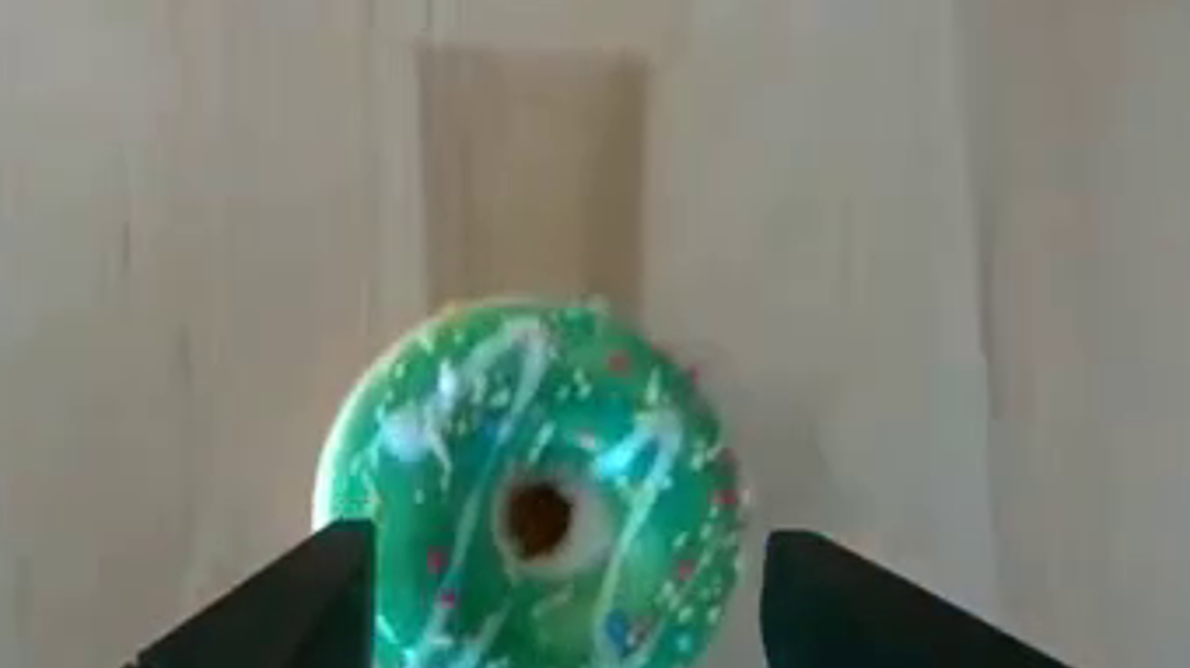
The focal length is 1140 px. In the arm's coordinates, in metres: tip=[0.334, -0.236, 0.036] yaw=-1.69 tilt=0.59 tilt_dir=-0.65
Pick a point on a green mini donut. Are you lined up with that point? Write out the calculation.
Green mini donut: at (530, 505)
Going straight down, the gripper lands at: (546, 584)
Offset right in the picture ~ -0.002 m
Offset up in the picture ~ 0.008 m
Picture right, in the arm's axes = (cos(yaw), sin(yaw)) = (cos(-1.69), sin(-1.69)) = (-0.119, -0.993)
Picture up, in the arm's axes = (-sin(yaw), cos(yaw)) = (0.993, -0.119)
Move = offset right * picture right + offset up * picture up = -0.002 * (-0.119, -0.993) + 0.008 * (0.993, -0.119) = (0.008, 0.001) m
Target = tip + move = (0.334, -0.236) + (0.008, 0.001) = (0.342, -0.235) m
Distance to move = sqrt(0.008**2 + 0.001**2) = 0.008 m
Lined up (within 0.02 m)? 0.008 < 0.02, so yes
